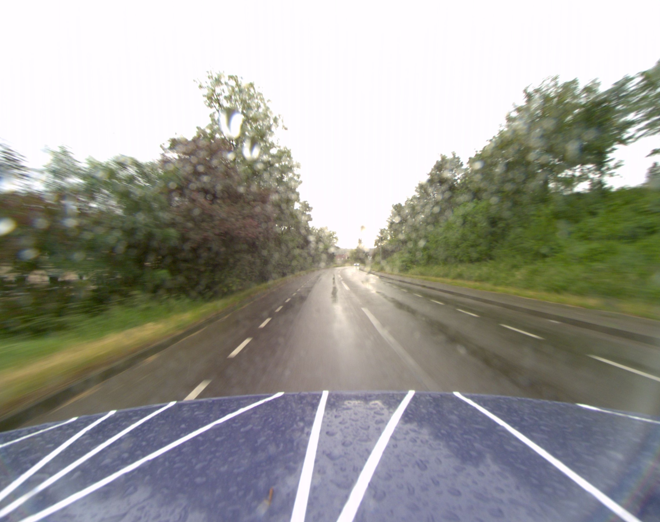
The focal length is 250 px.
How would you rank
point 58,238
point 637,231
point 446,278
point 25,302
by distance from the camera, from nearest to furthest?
point 58,238 → point 25,302 → point 637,231 → point 446,278

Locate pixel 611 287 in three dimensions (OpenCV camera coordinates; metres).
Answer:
(7.98, 0.77, 7.34)

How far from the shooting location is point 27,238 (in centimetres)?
583

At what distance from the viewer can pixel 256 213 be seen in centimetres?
947

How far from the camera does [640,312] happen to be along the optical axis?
6329 millimetres

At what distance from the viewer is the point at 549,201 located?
15.1 meters

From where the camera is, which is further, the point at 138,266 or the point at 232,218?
the point at 232,218

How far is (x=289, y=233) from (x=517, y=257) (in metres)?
23.0

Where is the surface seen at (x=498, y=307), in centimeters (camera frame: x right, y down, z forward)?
(542, 148, 825)

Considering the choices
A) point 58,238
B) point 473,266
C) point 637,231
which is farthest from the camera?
point 473,266

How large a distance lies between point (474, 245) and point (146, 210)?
1754 cm

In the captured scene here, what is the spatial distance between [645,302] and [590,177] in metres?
15.8

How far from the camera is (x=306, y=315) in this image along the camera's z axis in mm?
7947

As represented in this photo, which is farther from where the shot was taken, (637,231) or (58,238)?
(637,231)

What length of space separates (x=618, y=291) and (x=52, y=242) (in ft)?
46.5

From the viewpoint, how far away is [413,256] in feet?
88.4

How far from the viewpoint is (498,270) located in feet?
42.2

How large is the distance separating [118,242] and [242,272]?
176 inches

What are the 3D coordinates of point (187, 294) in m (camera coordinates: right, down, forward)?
(-5.50, 1.31, 9.75)

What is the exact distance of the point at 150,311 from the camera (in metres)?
6.32

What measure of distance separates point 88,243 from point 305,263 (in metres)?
30.7

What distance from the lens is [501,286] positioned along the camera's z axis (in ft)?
38.0

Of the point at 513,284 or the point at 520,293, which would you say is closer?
the point at 520,293
